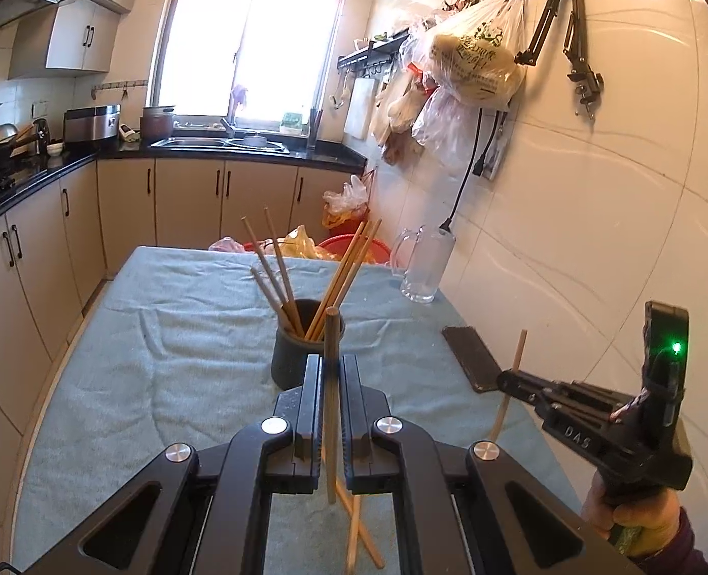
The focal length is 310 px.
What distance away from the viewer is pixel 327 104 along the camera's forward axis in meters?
1.754

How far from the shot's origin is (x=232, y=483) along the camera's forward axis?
5.5 centimetres

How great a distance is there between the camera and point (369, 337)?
52.6 centimetres

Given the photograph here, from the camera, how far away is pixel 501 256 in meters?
0.690

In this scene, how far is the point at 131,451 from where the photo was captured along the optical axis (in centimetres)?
23.8

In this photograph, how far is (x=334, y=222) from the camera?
142.5 cm

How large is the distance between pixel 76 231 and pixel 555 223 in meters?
1.785

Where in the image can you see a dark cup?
(306, 350)

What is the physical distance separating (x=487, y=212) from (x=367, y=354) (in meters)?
0.500

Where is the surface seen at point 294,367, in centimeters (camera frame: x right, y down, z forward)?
(-7.0, 9.6, 36.0)

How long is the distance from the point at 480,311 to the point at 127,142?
1942 millimetres

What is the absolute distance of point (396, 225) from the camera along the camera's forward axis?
3.978 feet

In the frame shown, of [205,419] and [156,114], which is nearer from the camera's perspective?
[205,419]

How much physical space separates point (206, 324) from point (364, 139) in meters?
1.446

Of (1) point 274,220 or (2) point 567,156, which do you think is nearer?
(2) point 567,156

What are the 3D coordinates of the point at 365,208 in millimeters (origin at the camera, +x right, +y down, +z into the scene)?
(56, -374, 1445)

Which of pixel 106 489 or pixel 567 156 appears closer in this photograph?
pixel 106 489

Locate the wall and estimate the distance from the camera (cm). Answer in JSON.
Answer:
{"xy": [579, 165], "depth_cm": 46.0}

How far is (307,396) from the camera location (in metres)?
0.092
